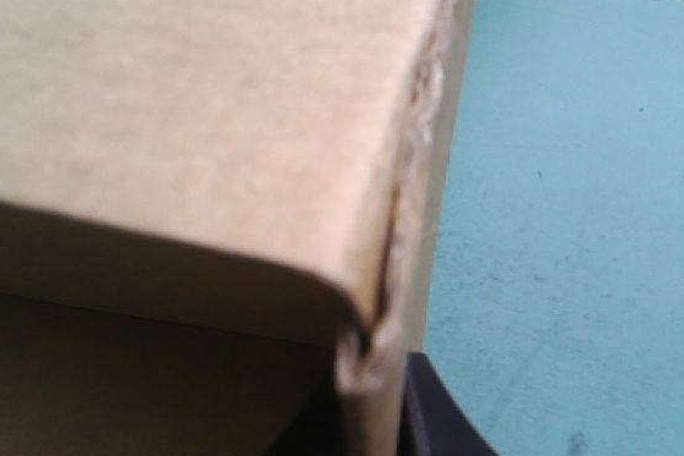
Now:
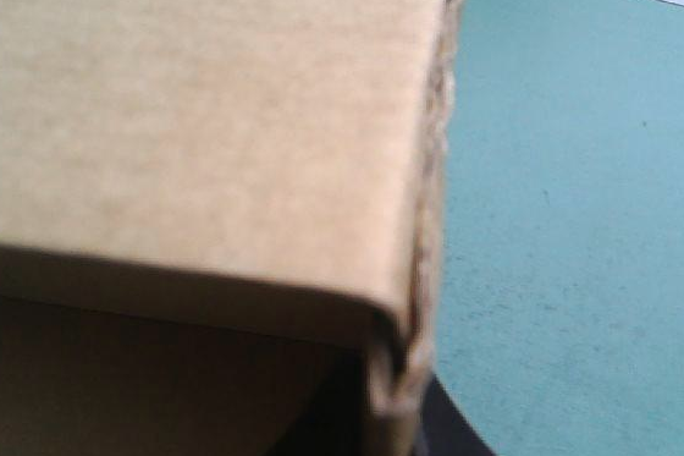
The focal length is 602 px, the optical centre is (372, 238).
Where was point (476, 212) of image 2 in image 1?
[470, 191]
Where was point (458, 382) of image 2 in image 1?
[446, 346]
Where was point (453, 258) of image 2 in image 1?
[446, 233]
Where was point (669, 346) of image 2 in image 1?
[660, 315]
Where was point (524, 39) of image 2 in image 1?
[523, 33]
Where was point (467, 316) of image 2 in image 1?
[457, 286]
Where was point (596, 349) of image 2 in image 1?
[586, 317]
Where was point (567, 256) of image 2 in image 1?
[559, 231]
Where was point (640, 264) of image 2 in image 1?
[633, 238]
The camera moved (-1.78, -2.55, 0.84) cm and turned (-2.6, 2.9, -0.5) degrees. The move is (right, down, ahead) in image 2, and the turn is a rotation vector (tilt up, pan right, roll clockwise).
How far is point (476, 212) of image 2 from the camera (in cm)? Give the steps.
Match in image 1: (470, 191)
Lens distortion: small
Corrected for the turn = (470, 191) rotated by (2.6, -2.9, 0.5) degrees = (440, 165)
Disparity in y = 165 - 212 = -47 px
Pixels from centre = 165 - 238 = -73 px
Depth = (focal length * move down - pixels from centre * move ahead) / disparity = (602 * (-2.55) - (-73) * 0.84) / (-47) = (-1535.1 - (-61.32)) / (-47) = -1473.78 / (-47) = 31.4 cm
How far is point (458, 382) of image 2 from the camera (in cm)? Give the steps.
Match in image 1: (446, 346)
Lens distortion: small
Corrected for the turn = (446, 346) rotated by (2.6, -2.9, 0.5) degrees = (414, 318)
Disparity in y = 318 - 382 = -64 px
Pixels from centre = 318 - 238 = 80 px
Depth = (focal length * move down - pixels from centre * move ahead) / disparity = (602 * (-2.55) - 80 * 0.84) / (-64) = (-1535.1 - 67.2) / (-64) = -1602.3 / (-64) = 25.0 cm
